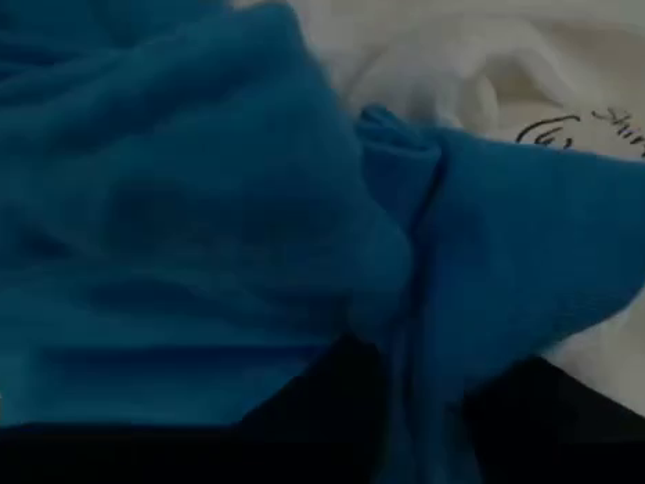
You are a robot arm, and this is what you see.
> What lateral offset do the fingertips have to make up to be aligned with the blue cloth located at [188, 227]? Answer in centimetres.
Probably 5.9 centimeters to the left.
> Along the approach direction, how far is the blue cloth located at [188, 227] past the fingertips? Answer in centimetres.
1.4 centimeters along the approach axis.
> End effector frame, image vertical: up or down toward the blue cloth located at [188, 227]?
Needs to go up.
